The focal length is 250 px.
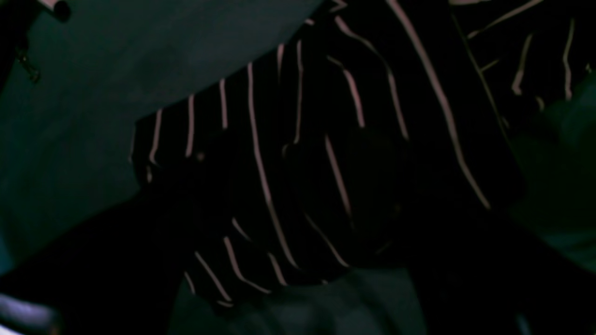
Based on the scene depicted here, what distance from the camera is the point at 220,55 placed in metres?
0.23

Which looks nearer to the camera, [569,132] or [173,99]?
[569,132]

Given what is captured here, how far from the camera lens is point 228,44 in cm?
22.8

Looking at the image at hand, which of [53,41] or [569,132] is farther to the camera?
[53,41]

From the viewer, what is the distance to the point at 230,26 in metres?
0.23

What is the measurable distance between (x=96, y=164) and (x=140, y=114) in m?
0.07

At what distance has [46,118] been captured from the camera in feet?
0.88

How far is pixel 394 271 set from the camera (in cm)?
18.7

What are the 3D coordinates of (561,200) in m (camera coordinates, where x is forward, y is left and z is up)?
(0.169, -0.175, -0.020)

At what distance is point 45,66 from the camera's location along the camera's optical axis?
0.898ft

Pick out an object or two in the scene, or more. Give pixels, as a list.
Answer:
- t-shirt (302, 162)

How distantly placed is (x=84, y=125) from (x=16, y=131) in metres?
0.10

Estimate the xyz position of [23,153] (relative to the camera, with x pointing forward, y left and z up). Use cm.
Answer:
(27.5, 31.2, 1.8)

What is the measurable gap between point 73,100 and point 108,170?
0.09 meters

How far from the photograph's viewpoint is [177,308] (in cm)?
22.3

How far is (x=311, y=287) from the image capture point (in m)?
0.20
